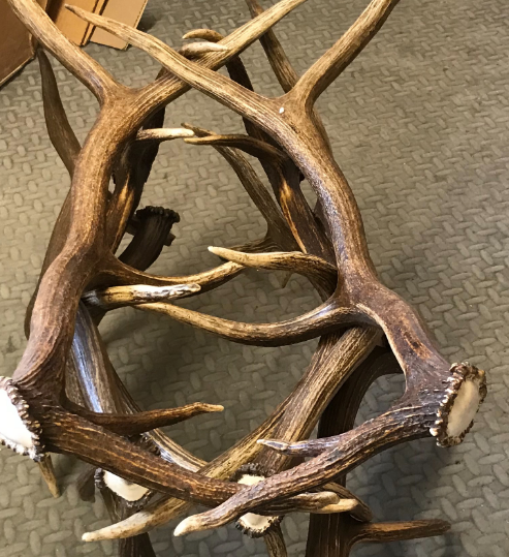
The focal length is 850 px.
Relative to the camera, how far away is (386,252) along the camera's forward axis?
4.77ft

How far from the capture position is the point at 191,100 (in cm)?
174

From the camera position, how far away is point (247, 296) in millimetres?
1396

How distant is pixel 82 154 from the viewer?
0.99 m

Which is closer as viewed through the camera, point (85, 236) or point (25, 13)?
point (85, 236)

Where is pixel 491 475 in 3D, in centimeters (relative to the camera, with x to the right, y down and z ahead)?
(32, 27, 117)

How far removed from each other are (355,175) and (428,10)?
1.91 feet

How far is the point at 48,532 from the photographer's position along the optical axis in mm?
1116

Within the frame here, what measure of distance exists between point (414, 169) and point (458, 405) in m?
0.94

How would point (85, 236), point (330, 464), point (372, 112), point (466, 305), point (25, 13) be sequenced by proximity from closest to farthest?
1. point (330, 464)
2. point (85, 236)
3. point (25, 13)
4. point (466, 305)
5. point (372, 112)

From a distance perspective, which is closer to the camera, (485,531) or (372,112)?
(485,531)

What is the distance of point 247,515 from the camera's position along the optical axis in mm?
779

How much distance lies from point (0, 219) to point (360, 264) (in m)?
0.85

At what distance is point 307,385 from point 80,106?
1.07 metres

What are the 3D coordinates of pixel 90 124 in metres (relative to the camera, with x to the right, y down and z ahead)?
(-0.33, -0.31, 1.69)

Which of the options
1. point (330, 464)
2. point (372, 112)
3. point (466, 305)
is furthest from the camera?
point (372, 112)

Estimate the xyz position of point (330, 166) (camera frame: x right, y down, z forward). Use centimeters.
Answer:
(9, -13, 98)

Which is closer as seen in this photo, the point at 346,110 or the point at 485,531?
the point at 485,531

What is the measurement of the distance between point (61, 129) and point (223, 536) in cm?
59

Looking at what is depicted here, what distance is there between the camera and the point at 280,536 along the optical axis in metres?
0.83

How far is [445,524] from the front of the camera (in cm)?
103

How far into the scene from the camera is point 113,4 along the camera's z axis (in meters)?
1.89

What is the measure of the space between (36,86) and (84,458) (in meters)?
1.26
